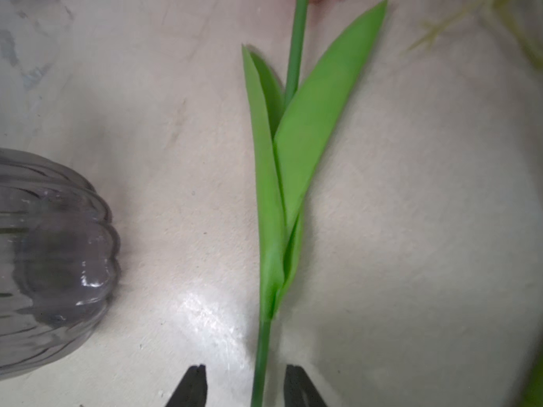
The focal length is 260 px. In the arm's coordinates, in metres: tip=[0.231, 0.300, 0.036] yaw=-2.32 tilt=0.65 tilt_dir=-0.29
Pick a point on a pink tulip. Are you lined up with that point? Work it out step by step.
Pink tulip: at (258, 391)
Spot straight below the gripper: (260, 365)
Error right in the image ≈ -0.001 m
Error up in the image ≈ -0.011 m
Image right, in the arm's axes = (cos(yaw), sin(yaw)) = (cos(-2.32), sin(-2.32)) = (-0.681, -0.732)
Image up, in the arm's axes = (-sin(yaw), cos(yaw)) = (0.732, -0.681)
Move = error right × image right + error up × image up = -0.001 × (-0.681, -0.732) + (-0.011) × (0.732, -0.681) = (-0.007, 0.008) m
Goal = tip + move = (0.231, 0.300) + (-0.007, 0.008) = (0.224, 0.308) m
Length of the move = √((-0.007)² + 0.008²) = 0.011 m
Lined up (within 0.02 m)? 0.011 < 0.02, so yes
